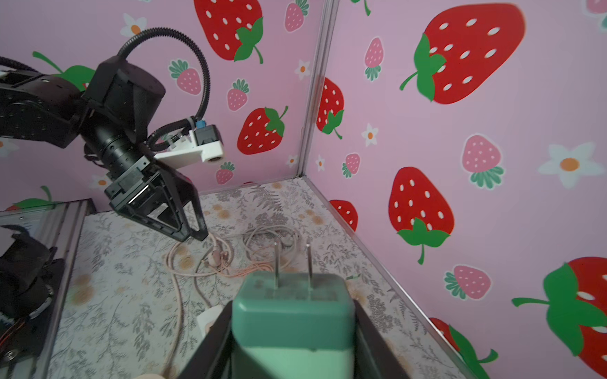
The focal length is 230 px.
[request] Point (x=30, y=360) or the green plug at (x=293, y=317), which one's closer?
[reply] the green plug at (x=293, y=317)
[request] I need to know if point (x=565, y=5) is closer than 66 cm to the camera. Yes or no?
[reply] yes
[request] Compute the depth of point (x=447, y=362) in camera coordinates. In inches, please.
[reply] 20.3 in
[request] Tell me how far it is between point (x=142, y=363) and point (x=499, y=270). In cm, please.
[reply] 67.5 cm
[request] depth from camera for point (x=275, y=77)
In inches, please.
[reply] 29.5 in
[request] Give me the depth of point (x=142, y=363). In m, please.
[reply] 0.413 m
